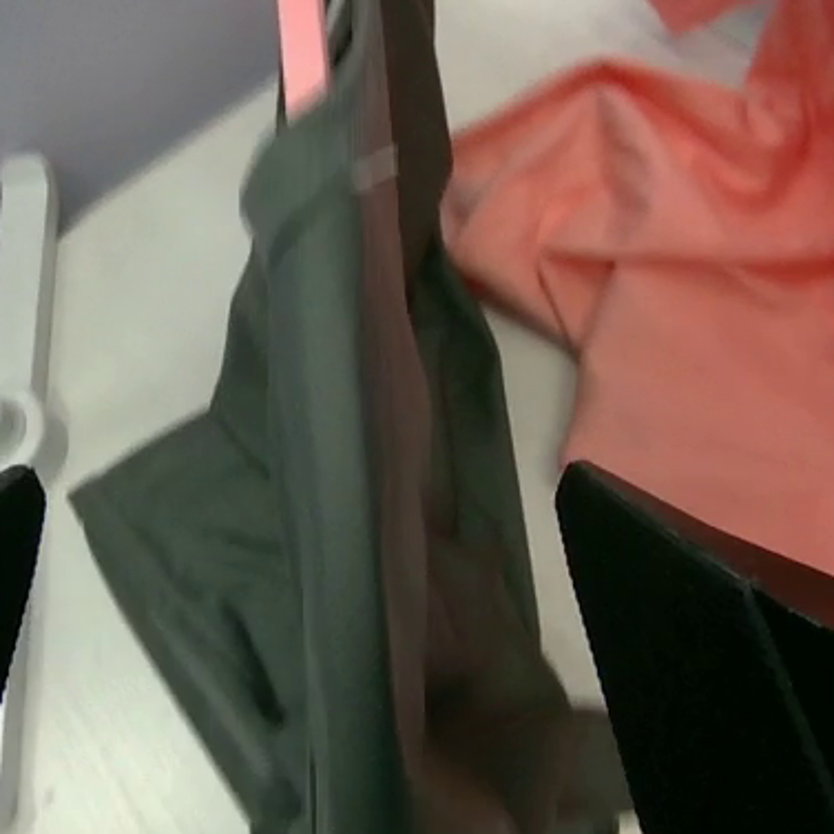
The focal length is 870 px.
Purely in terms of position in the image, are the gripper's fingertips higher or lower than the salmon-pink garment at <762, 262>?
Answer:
lower
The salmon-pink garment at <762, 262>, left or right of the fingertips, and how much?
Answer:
right: 20.2 cm
